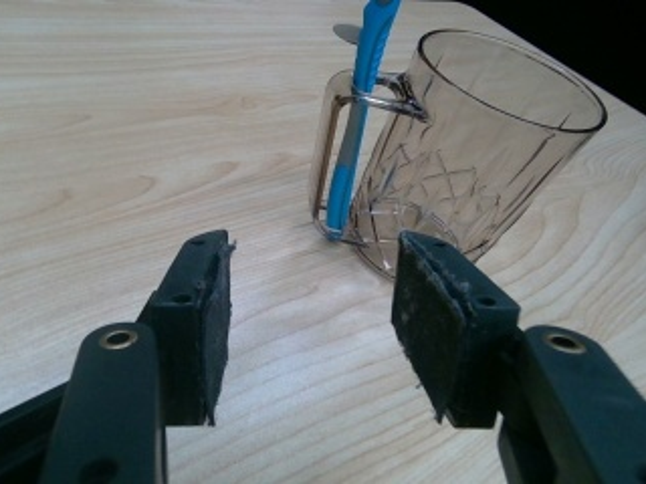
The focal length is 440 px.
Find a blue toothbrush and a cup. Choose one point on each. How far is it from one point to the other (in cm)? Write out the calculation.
Blue toothbrush: at (382, 23), depth ≈ 15.3 cm
Cup: at (495, 115), depth ≈ 15.1 cm
Difference across the image ≈ 5.1 cm
Depth difference = 15.3 - 15.1 = 0.2 cm
Straight-line distance = sqrt(difference across the image^2 + depth difference^2) = sqrt(5.1^2 + 0.2^2) = 5.1 cm
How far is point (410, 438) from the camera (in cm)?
17.2
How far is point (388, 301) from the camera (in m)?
0.216
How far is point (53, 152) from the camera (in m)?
0.235
